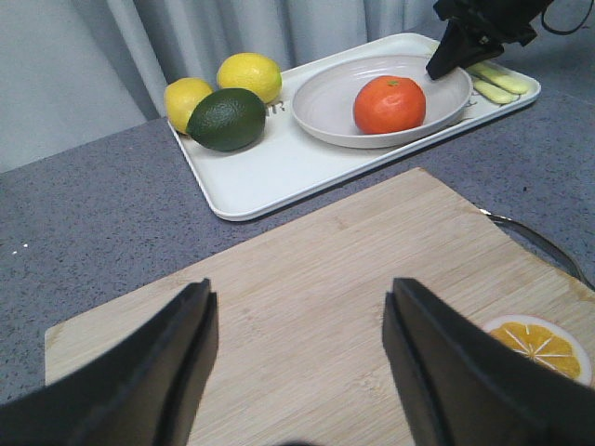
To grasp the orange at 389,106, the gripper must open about 2.7 inches.
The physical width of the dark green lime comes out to 2.8 inches.
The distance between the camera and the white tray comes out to 17.8 inches.
